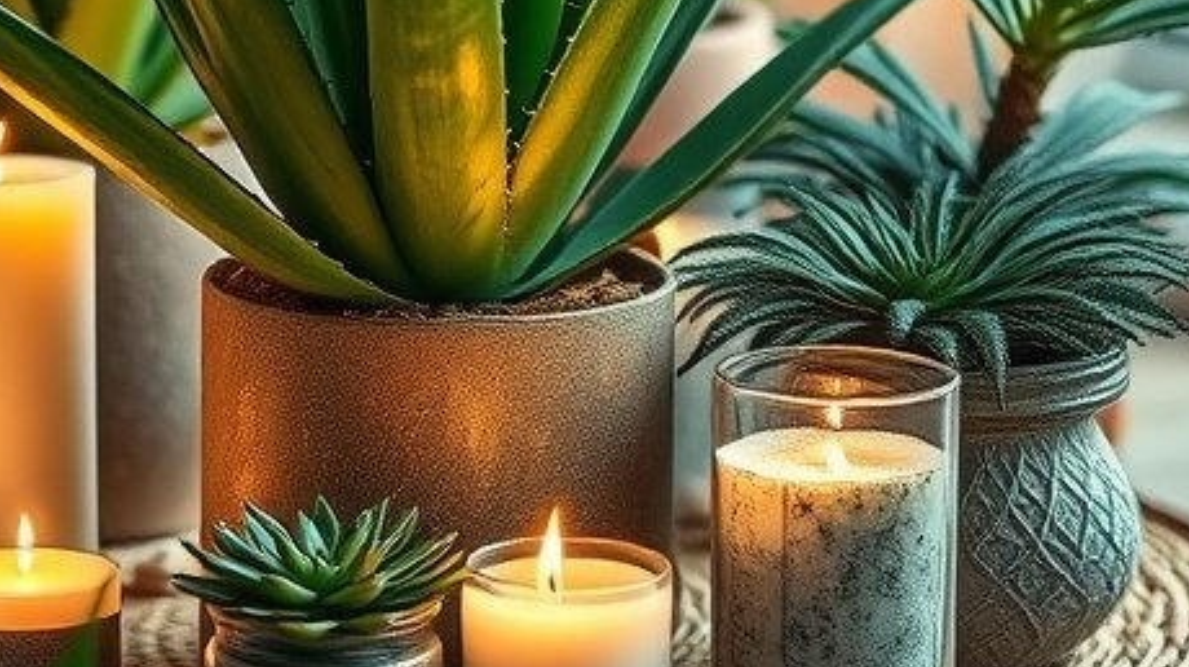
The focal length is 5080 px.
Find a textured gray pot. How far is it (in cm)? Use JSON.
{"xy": [443, 407], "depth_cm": 148.2}
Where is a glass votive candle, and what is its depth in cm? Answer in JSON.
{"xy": [833, 562], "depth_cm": 143.9}
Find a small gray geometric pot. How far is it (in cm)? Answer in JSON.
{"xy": [1040, 515], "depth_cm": 152.6}
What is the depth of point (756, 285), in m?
1.55
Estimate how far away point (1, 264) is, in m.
1.59
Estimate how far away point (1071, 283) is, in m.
1.54
